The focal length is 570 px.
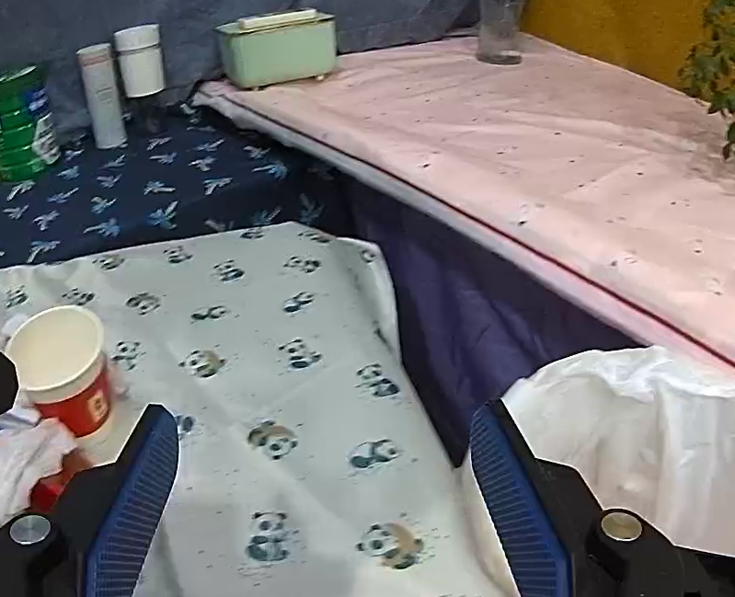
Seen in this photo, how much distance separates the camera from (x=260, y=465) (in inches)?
14.00

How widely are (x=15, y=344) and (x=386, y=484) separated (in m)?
0.253

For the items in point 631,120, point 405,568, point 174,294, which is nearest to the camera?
point 405,568

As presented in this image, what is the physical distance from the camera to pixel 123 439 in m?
0.373

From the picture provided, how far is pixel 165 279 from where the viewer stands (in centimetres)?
54.1

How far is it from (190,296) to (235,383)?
0.134 meters

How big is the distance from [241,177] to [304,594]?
0.638 metres

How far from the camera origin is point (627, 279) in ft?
1.438

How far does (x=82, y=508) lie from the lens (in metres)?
0.080

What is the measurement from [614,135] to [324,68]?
1.673 feet

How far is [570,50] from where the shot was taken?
1121mm

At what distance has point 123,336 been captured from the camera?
46.8 centimetres

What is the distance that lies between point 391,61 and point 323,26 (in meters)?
0.199

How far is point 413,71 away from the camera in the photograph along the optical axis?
997 millimetres

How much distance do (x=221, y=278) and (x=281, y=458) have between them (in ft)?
0.779

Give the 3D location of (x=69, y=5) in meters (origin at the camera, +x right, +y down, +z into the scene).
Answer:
(-0.507, -0.503, 0.791)

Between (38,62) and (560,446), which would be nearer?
(560,446)

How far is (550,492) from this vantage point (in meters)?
0.087

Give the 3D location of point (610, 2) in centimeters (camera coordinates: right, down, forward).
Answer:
(50.2, -58.7, 96.5)

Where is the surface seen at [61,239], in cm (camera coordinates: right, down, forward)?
(-40.0, -7.5, 67.0)

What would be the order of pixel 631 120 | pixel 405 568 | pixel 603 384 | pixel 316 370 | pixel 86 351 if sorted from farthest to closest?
1. pixel 631 120
2. pixel 316 370
3. pixel 603 384
4. pixel 86 351
5. pixel 405 568

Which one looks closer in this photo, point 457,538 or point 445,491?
point 457,538

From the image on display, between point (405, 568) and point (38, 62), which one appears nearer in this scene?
point (405, 568)
